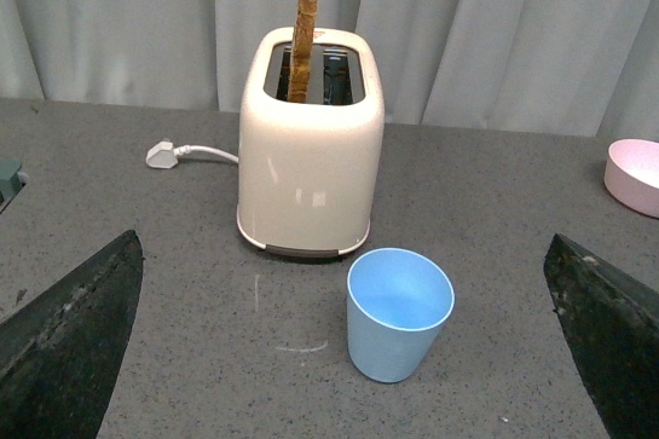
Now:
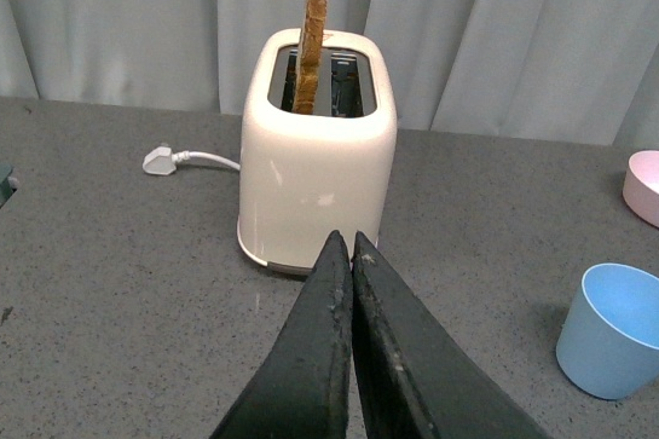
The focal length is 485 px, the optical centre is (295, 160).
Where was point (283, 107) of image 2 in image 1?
[278, 97]
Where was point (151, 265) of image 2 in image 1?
[156, 250]
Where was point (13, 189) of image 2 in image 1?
[23, 183]
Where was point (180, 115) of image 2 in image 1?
[181, 113]
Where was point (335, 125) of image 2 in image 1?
[326, 112]
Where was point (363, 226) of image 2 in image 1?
[354, 209]
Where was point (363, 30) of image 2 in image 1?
[354, 29]
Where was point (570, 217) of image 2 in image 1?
[553, 202]
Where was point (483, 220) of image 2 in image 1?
[470, 206]
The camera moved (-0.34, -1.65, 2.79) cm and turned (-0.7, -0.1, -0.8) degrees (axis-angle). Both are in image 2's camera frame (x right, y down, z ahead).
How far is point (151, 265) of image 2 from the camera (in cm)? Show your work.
In image 1: (156, 250)
Lens distortion: small
Corrected for the turn = (156, 250) rotated by (0.7, 0.1, 0.8) degrees = (156, 242)
Disparity in y = 242 - 265 = -23 px
Pixels from centre = 242 - 160 = 82 px
Depth = (focal length × move down - pixels from centre × move ahead) / disparity = (485 × (-1.65) - 82 × 2.79) / (-23) = (-800.25 - 228.78) / (-23) = -1029.03 / (-23) = 44.7 cm
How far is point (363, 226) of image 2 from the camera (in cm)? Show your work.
In image 1: (354, 209)
Lens distortion: small
Corrected for the turn = (354, 209) rotated by (0.7, 0.1, 0.8) degrees = (354, 204)
Disparity in y = 204 - 226 = -22 px
Pixels from centre = 204 - 160 = 44 px
Depth = (focal length × move down - pixels from centre × move ahead) / disparity = (485 × (-1.65) - 44 × 2.79) / (-22) = (-800.25 - 122.76) / (-22) = -923.01 / (-22) = 42.0 cm
